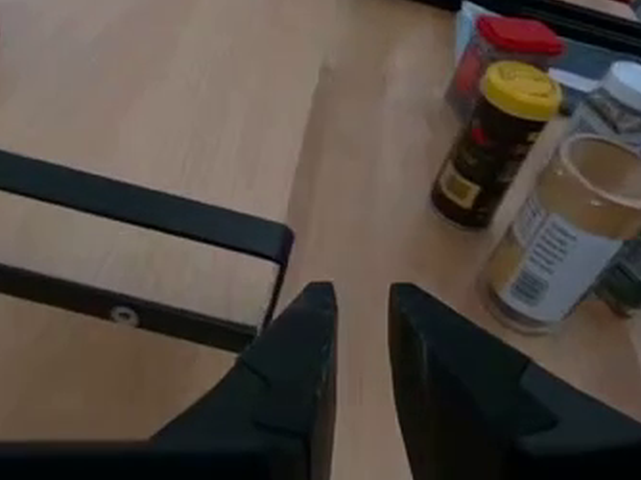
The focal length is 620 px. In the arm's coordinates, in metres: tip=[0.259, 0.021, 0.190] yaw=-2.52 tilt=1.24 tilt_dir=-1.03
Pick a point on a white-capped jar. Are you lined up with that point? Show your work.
White-capped jar: at (620, 112)
Going straight down, the gripper lands at: (306, 450)
Gap right in the image ≈ 0.229 m
Gap up in the image ≈ 0.295 m
Image right, in the arm's axes = (cos(yaw), sin(yaw)) = (cos(-2.52), sin(-2.52)) = (-0.813, -0.582)
Image up, in the arm's axes = (-sin(yaw), cos(yaw)) = (0.582, -0.813)
Move = gap right × image right + gap up × image up = 0.229 × (-0.813, -0.582) + 0.295 × (0.582, -0.813) = (-0.014, -0.373) m
Goal = tip + move = (0.259, 0.021) + (-0.014, -0.373) = (0.245, -0.352) m
Distance to move = √((-0.014)² + (-0.373)²) = 0.373 m
Lined up (within 0.02 m)? 0.373 ≥ 0.02, so no
